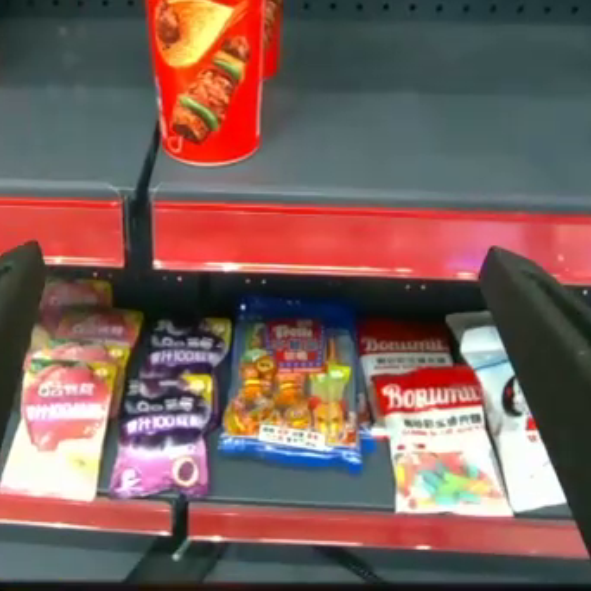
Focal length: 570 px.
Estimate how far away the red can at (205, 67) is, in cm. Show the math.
True size: about 6.2 cm
Endpoints: (152, 67), (261, 67)
Size in the image = 261 - 152 = 109 px
Depth = focal length * true size / size in the image = 570 * 6.2 / 109 = 32.4 cm
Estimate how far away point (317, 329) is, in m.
0.742
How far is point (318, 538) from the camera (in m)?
0.629
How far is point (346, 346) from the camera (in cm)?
73.2
